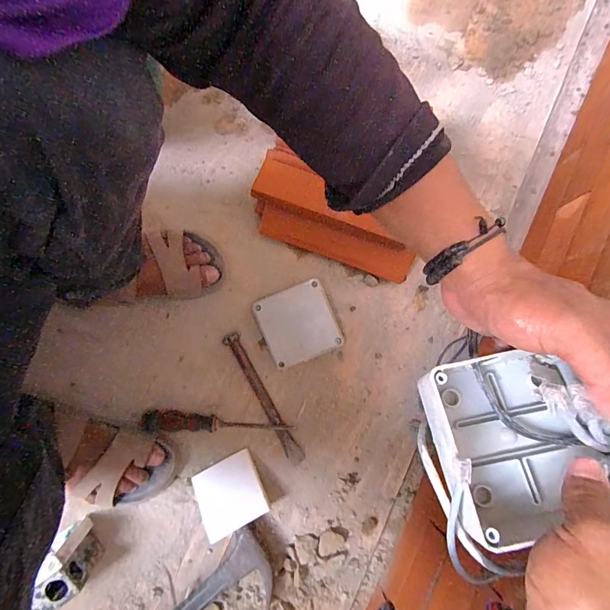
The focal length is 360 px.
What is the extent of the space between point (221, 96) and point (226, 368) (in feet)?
1.50

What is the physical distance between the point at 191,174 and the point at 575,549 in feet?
2.06

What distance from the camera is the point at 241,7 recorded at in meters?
0.20

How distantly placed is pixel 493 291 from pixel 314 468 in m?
0.41

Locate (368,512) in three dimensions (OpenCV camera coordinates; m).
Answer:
(0.089, 0.288, 0.505)

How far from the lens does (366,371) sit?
0.55 m

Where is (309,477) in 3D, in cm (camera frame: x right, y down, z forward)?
(0.7, 24.6, 51.8)

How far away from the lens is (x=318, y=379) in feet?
1.80

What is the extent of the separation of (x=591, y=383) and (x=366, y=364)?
378mm

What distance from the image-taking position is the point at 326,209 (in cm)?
51.5

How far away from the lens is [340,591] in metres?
0.48

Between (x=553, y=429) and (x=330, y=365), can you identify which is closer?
(x=553, y=429)

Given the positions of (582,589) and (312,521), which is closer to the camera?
(582,589)

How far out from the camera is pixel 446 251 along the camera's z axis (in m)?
0.22

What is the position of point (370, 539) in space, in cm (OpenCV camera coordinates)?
(9.1, 32.3, 49.9)

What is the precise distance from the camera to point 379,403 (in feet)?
1.76

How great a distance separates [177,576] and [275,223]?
50.6 cm

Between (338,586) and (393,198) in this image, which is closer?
(393,198)

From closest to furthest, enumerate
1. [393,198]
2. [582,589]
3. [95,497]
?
[582,589], [393,198], [95,497]

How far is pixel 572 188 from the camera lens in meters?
0.52

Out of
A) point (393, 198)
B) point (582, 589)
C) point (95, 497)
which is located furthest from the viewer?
point (95, 497)

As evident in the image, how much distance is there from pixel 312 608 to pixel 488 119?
78.0cm

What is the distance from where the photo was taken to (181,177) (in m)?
0.60
